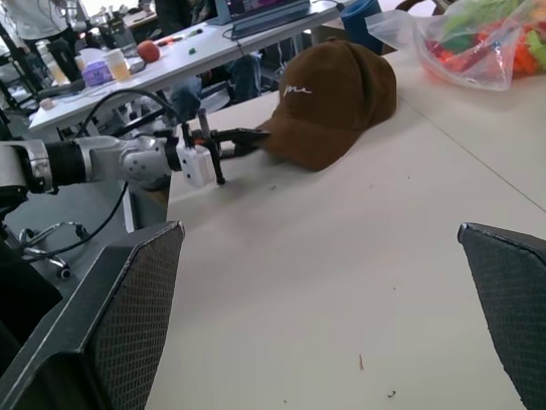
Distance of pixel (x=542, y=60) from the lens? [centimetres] 54.5 centimetres from the camera.
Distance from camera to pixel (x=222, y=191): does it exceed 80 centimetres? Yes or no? no
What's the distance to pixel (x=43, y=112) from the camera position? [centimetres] I'd estimate 146.1 centimetres.
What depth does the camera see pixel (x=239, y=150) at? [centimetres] 60.7 centimetres from the camera.
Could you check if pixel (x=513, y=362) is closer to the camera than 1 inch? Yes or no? no
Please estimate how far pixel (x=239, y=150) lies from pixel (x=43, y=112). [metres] Just about 1.210 metres.
